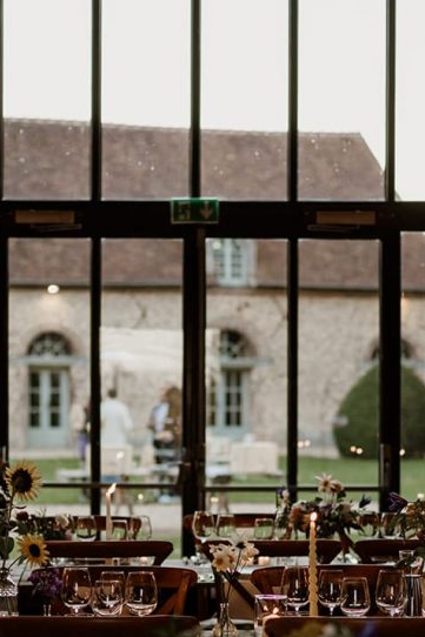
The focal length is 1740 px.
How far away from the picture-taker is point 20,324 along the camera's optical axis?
1071cm

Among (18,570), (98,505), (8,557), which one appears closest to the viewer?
(8,557)

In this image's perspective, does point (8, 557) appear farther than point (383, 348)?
No

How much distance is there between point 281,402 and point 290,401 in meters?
0.05

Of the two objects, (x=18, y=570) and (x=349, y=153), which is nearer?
(x=18, y=570)

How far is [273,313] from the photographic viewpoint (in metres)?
10.7

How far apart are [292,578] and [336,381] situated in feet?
17.8

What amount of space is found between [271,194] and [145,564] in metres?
3.70

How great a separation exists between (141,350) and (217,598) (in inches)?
158

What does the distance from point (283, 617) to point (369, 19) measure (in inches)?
274

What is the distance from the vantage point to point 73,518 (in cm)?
844

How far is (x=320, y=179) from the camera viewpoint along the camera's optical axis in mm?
10869

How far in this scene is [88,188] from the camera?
10.8 meters

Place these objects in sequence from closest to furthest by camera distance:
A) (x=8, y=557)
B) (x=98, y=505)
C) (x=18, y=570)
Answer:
(x=8, y=557) < (x=18, y=570) < (x=98, y=505)

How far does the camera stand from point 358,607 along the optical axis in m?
5.13

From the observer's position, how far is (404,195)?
35.7 feet

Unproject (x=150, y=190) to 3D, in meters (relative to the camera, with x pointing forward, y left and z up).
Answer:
(10.78, 0.38, 0.78)

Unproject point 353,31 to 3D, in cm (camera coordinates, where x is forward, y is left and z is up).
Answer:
(1098, -88, 179)

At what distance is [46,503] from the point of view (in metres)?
10.5

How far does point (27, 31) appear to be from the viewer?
35.8ft

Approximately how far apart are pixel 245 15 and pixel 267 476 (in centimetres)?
287

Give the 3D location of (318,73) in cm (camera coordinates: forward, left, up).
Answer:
(1095, -66, 152)
